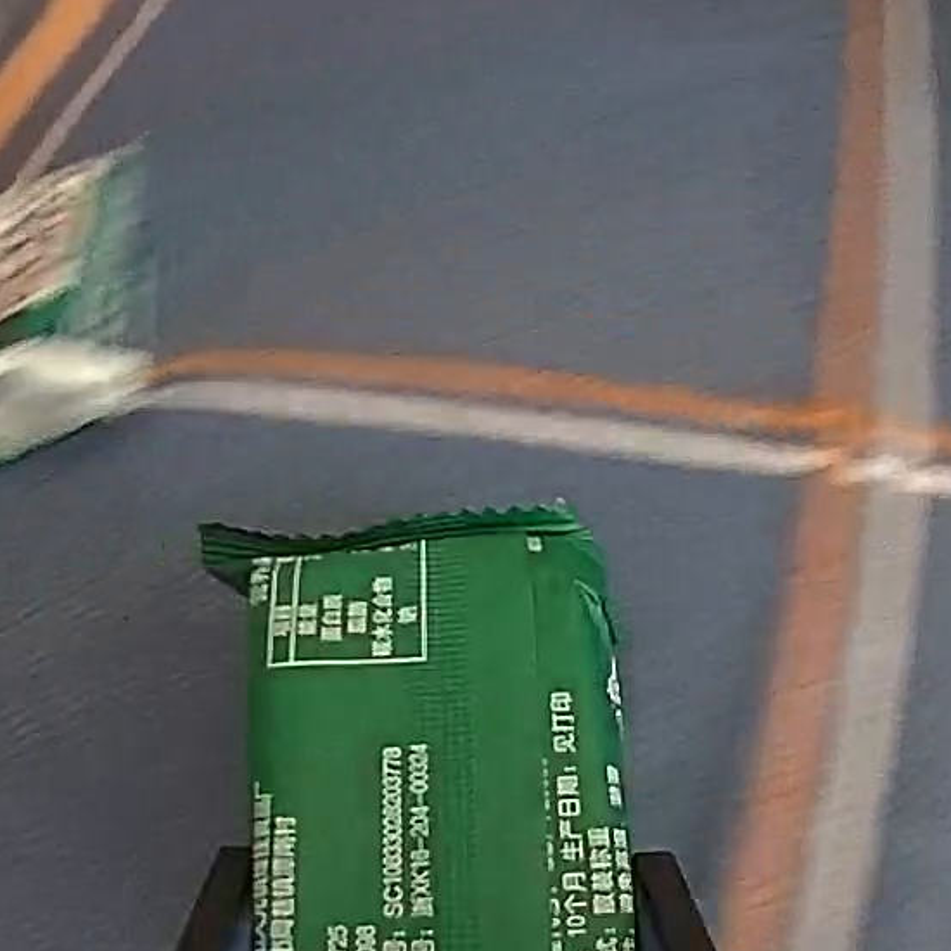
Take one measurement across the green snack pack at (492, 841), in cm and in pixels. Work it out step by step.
Actual size ~ 4.0 cm
Opposite edges: (254, 857), (627, 833)
Size in the image = sqrt((627 - 254)**2 + (857 - 833)**2) = 374 px
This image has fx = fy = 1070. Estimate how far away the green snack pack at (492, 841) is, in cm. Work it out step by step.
Distance = focal length * actual size / size in the image = 1070 * 4.0 / 374 = 11.4 cm
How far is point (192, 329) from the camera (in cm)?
18.4
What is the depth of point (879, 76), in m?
0.183
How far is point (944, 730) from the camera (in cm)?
12.5
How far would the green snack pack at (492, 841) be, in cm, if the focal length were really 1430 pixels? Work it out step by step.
Distance = focal length * actual size / size in the image = 1430 * 4.0 / 374 = 15.3 cm
